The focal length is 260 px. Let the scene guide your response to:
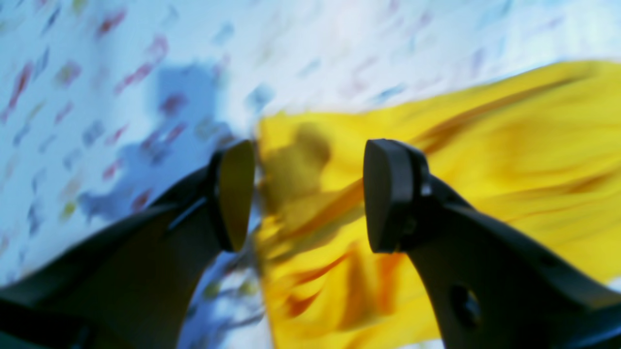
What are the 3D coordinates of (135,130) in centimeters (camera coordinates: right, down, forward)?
(-12.3, -3.2, 17.9)

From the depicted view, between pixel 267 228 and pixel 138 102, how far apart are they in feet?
0.403

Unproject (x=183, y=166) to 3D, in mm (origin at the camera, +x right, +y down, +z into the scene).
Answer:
(-91, -7, 181)

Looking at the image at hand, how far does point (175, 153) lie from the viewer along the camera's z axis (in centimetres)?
18.1

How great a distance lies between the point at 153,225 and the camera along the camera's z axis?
0.215 ft

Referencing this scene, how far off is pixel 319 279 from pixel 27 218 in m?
0.204

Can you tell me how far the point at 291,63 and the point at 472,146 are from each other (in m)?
0.142

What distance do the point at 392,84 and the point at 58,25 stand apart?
0.230 meters

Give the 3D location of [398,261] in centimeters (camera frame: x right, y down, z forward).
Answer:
(5.9, 6.1, 18.9)

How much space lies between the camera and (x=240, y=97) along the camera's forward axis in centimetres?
18.2

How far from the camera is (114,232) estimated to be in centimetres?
6.1

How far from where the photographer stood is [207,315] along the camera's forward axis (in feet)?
0.608

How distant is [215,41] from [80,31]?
0.089m

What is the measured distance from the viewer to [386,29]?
18.5 cm

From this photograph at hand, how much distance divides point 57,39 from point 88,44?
2.0 cm

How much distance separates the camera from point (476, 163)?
19.1cm

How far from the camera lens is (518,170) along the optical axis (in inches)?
7.57

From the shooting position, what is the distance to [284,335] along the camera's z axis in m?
0.188
